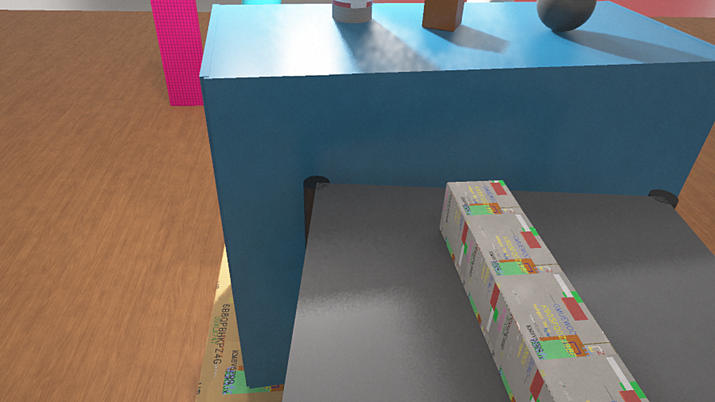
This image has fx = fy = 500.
Is the spot at pixel column 496, row 229 nearer the camera than the spot at pixel column 157, row 230, or is it the reverse?
=> the spot at pixel column 496, row 229
Is the spot at pixel column 424, row 257 nearer the camera than the spot at pixel column 404, row 375, or is it the reverse?
=> the spot at pixel column 404, row 375
Is the spot at pixel column 417, row 351 nearer the camera than the spot at pixel column 281, row 356, or is it the reverse?
=> the spot at pixel column 417, row 351
How far away from the viewer does the spot at pixel column 269, row 351 sit? Use mm.
=> approximately 573 millimeters
